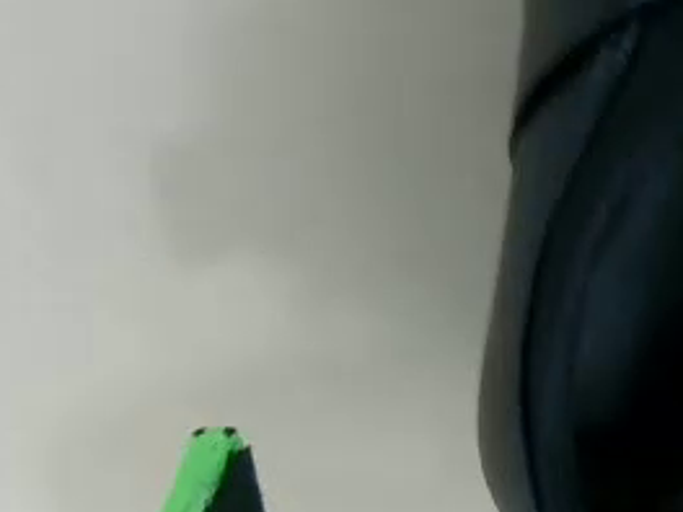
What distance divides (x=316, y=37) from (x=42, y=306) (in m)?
0.104

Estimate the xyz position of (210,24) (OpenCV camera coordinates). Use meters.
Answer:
(-0.030, -0.051, 0.204)

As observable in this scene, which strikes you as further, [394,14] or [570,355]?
[394,14]

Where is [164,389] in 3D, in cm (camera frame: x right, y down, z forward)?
(-4.8, 3.6, 24.9)

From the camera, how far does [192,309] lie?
0.776ft

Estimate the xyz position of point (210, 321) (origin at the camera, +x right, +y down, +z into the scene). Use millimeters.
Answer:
(-34, 17, 238)

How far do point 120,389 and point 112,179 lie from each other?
61mm

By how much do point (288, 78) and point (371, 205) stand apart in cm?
3.5

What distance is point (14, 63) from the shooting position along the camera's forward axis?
213 millimetres

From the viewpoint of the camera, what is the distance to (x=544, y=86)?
12.8 centimetres

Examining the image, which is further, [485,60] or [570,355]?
[485,60]

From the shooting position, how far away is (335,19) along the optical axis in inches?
7.88

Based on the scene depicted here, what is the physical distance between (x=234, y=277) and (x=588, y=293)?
0.124m

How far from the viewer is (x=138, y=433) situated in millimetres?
256

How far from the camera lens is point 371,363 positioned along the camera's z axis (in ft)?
0.781

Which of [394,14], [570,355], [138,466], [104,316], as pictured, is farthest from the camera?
[138,466]

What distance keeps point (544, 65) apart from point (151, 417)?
166 millimetres

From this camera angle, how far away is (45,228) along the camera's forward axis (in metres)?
0.231

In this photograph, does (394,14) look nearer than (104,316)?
Yes

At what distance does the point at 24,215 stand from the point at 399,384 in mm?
105

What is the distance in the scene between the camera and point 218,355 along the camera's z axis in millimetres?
242

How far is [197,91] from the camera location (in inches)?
8.31

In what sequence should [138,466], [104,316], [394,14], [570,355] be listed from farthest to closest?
[138,466] > [104,316] > [394,14] > [570,355]
